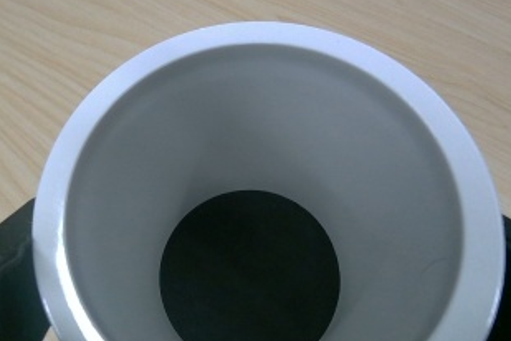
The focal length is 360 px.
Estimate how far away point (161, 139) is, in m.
0.09
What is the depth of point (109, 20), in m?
0.23
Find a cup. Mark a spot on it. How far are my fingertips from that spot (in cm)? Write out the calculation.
Where the fingertips would meet: pixel (244, 199), depth ≈ 11.2 cm
Cup: pixel (263, 146), depth ≈ 10.4 cm
Ahead = object depth − fingertip depth = 10.4 − 11.2 = -0.8 cm
Right of the fingertips ≈ 0.5 cm
Down from the fingertips ≈ -1.6 cm
Straight-line distance = √(ahead² + right² + down²) = √((-0.8)² + 0.5² + (-1.6)²) = 1.9 cm
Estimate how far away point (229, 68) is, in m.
0.09
